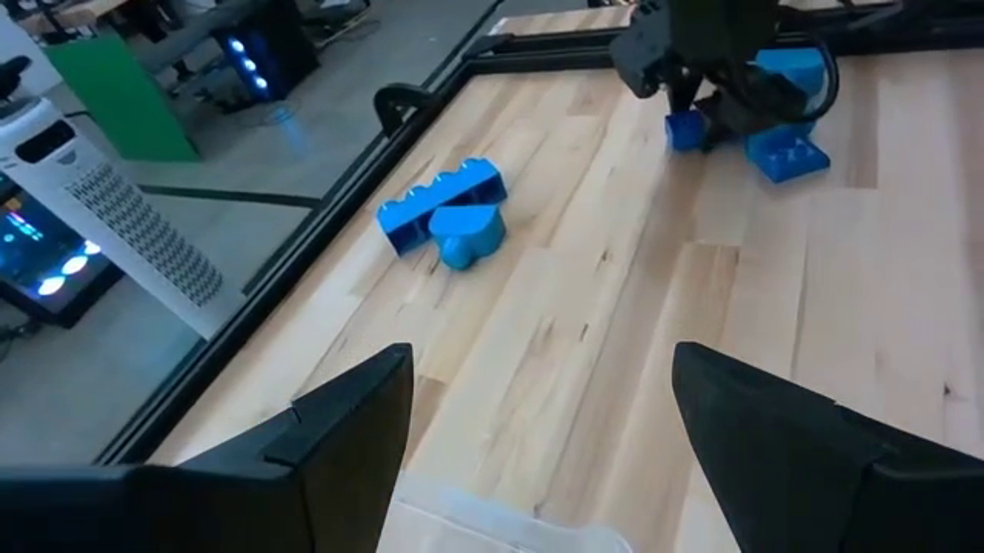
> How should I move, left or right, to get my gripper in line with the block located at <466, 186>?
left
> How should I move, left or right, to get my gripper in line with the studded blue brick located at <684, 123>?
right
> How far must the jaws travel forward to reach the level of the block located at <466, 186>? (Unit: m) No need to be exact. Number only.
0.39
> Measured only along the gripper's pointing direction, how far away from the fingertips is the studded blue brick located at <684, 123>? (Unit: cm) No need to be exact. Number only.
40
